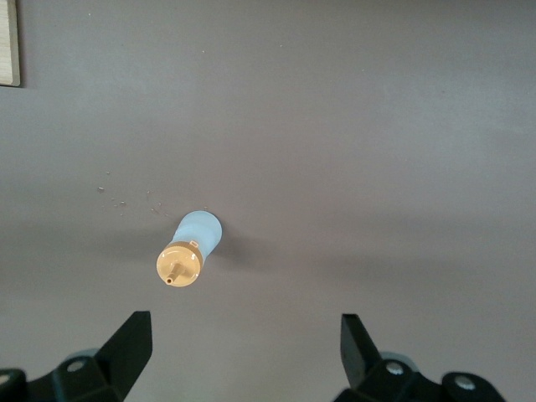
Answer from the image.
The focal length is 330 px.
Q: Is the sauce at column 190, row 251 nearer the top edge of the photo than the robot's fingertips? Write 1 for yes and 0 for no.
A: 1
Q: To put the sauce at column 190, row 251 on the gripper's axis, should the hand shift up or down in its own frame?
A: down
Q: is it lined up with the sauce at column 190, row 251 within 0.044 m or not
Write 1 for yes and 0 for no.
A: 0
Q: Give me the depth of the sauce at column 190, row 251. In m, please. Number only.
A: 0.388
